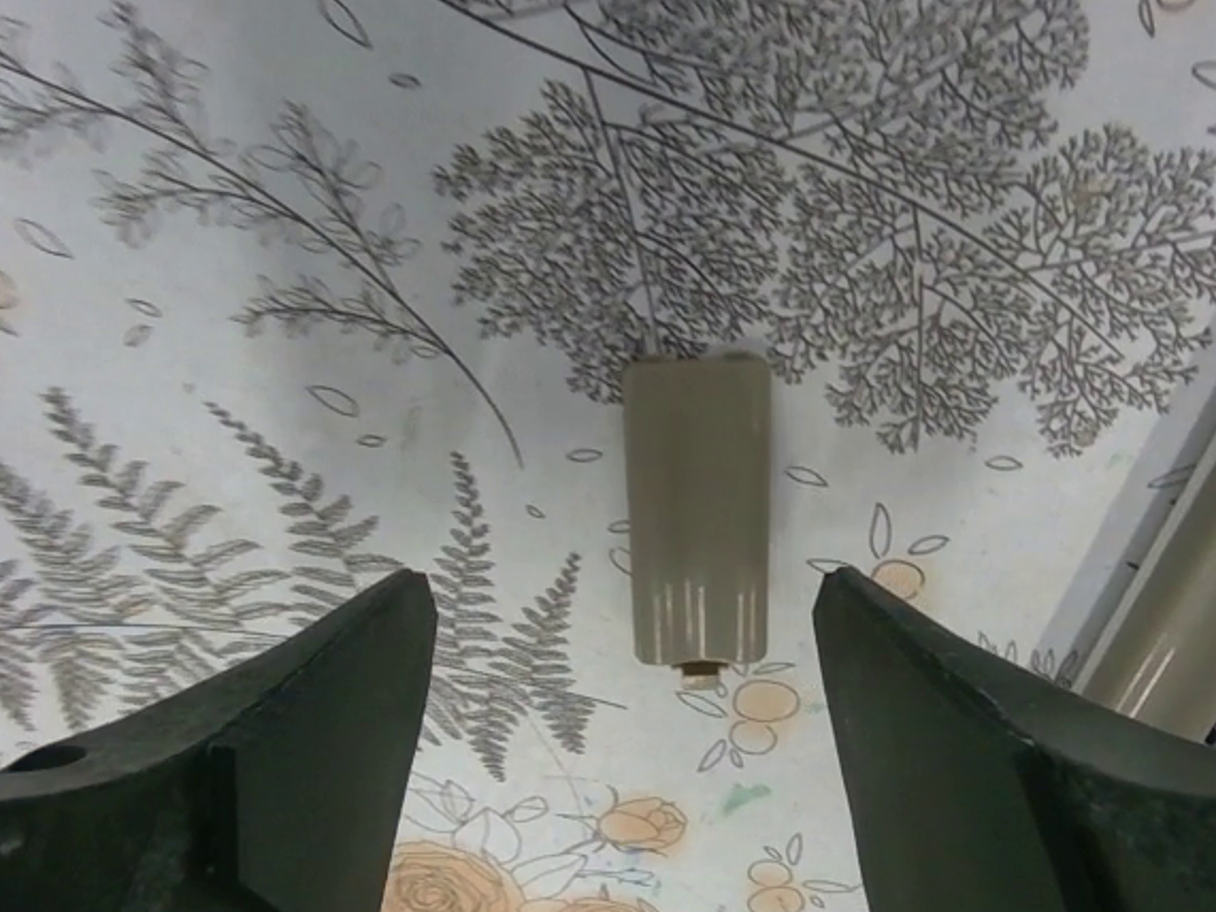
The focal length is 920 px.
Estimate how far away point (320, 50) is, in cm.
13.1
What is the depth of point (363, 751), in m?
0.11
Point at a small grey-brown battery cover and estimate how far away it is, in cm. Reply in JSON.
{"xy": [697, 401], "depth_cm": 15.0}
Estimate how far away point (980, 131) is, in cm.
13.1
